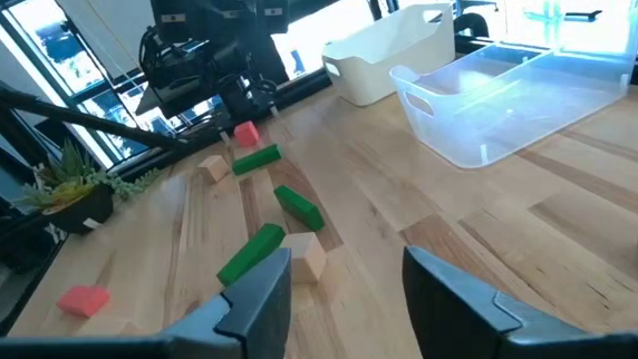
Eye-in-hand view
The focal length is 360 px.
Query: Which direction along each gripper axis, and how far, to get the fingertips on the red-orange cube at column 83, row 300? Answer in millimetres.
Result: left by 271, down by 188 and forward by 238
